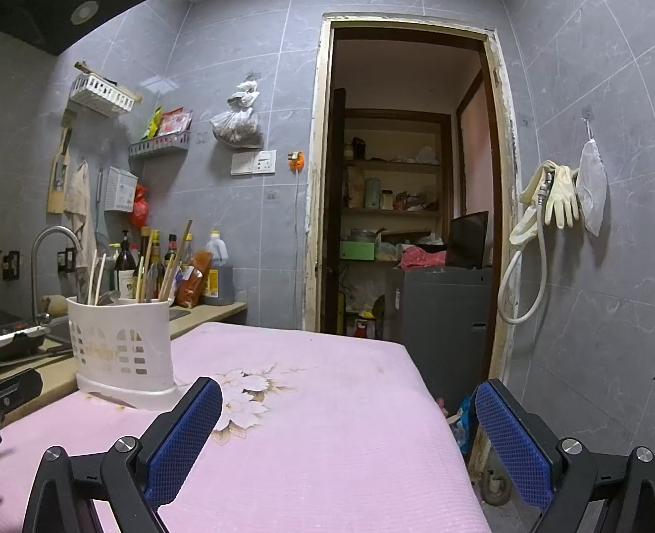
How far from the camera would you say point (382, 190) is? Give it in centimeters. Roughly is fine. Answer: 227 centimeters.
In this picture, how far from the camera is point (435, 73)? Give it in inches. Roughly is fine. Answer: 72 inches.
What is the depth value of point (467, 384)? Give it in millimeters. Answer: 1308 millimeters.
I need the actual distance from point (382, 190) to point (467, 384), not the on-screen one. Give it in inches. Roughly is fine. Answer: 61 inches.
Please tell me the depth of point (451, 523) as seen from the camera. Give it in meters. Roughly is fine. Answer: 0.14 meters.
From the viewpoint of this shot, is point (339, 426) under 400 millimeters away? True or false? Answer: True.
